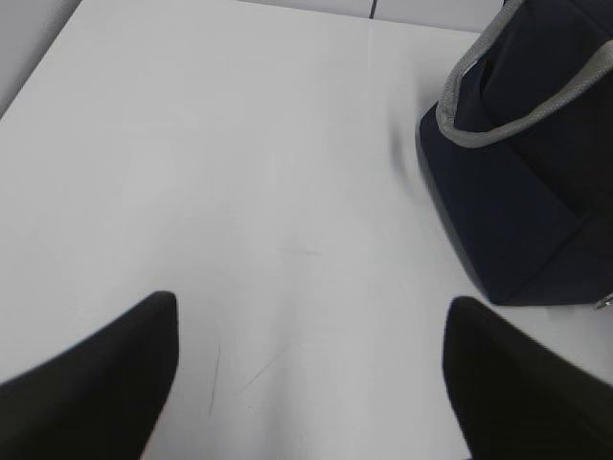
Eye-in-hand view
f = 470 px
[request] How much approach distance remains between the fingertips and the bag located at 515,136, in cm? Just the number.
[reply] 26.4
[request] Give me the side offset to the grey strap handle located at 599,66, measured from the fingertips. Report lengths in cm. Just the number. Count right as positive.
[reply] +18.3
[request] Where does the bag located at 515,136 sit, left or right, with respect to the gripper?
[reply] right
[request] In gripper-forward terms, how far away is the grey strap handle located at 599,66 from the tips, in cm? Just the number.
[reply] 21.8
